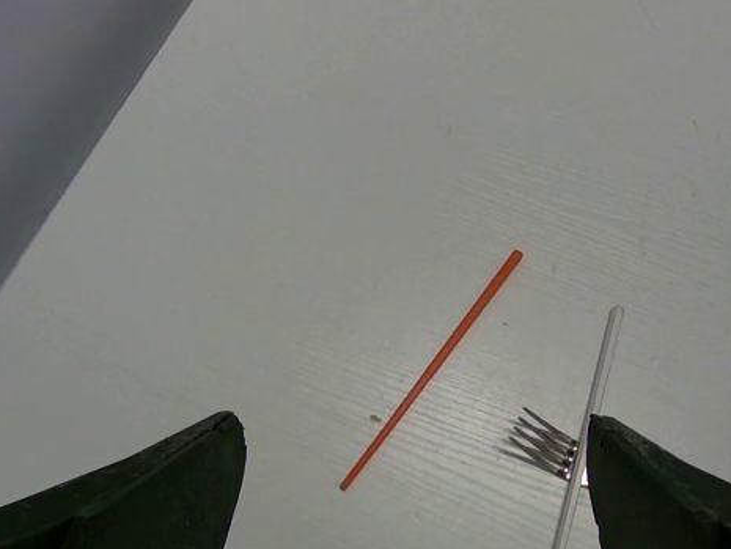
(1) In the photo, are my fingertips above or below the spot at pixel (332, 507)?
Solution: In the photo, the fingertips are above the spot at pixel (332, 507).
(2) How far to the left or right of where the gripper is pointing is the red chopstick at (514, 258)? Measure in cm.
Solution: With respect to the gripper tips, the lateral displacement of the red chopstick at (514, 258) is 5.6 cm right.
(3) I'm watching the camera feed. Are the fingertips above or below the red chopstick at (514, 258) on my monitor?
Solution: In the photo, the fingertips are below the red chopstick at (514, 258).
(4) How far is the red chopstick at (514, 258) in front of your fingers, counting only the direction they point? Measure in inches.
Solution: Along where the gripper points, the separation between its tips and the red chopstick at (514, 258) is 8.9 in.
